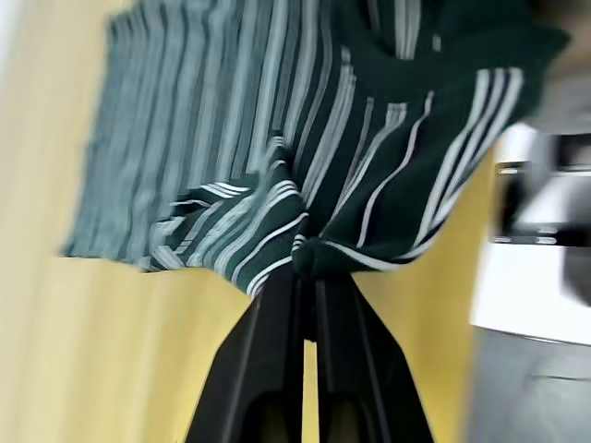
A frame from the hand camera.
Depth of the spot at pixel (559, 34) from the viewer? Looks like 12 centimeters.
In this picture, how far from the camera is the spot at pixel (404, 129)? 13 centimeters, roughly.
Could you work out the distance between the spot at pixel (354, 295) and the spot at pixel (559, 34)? It's about 15 centimeters.
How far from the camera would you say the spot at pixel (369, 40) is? 15 centimeters from the camera.
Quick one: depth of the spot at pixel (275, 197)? Roughly 16 centimeters.
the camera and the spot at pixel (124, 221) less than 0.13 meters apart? No.
